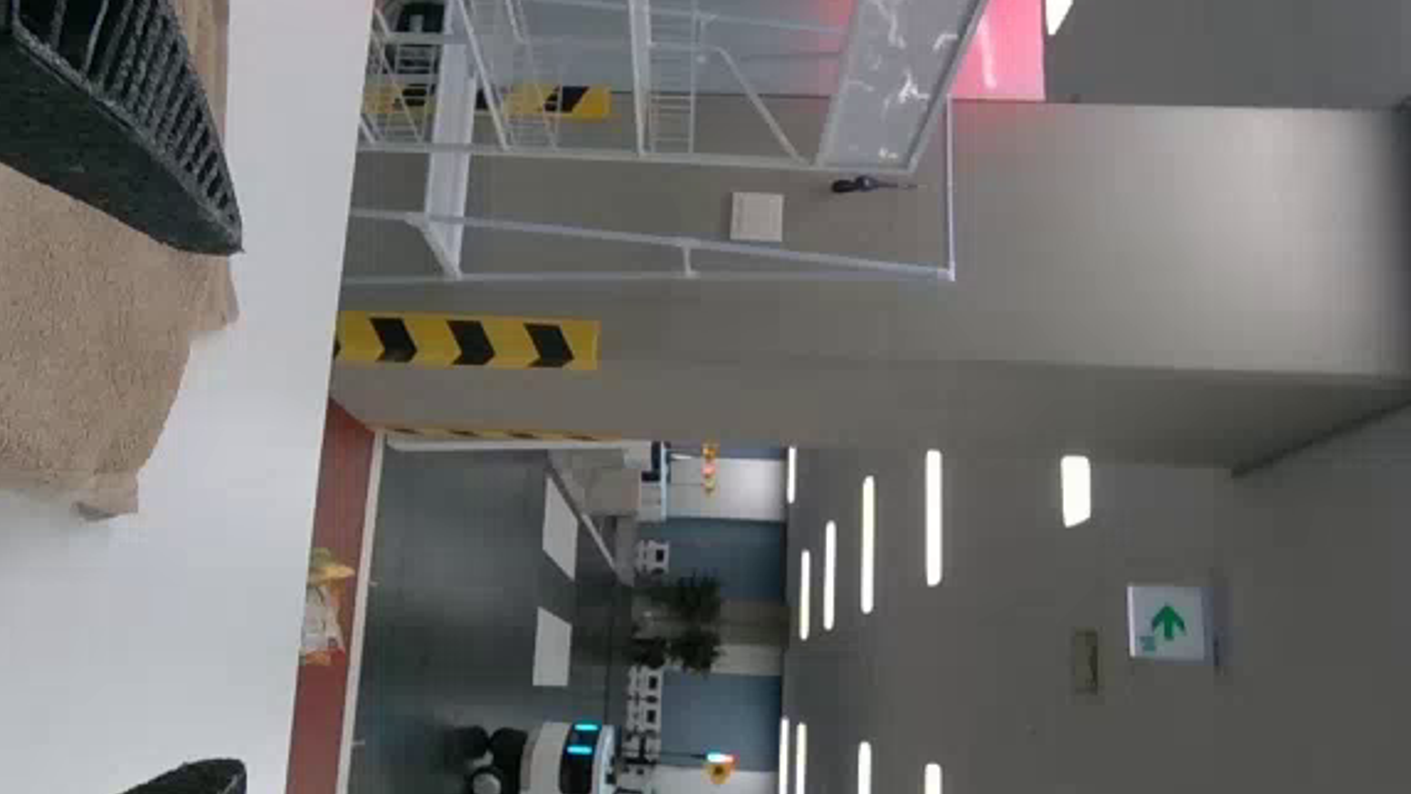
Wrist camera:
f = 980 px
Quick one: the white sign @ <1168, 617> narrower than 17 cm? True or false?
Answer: false
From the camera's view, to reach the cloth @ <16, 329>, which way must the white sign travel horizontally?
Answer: left
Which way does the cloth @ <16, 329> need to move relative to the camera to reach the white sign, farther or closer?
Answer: farther
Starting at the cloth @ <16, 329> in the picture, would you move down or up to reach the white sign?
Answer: down
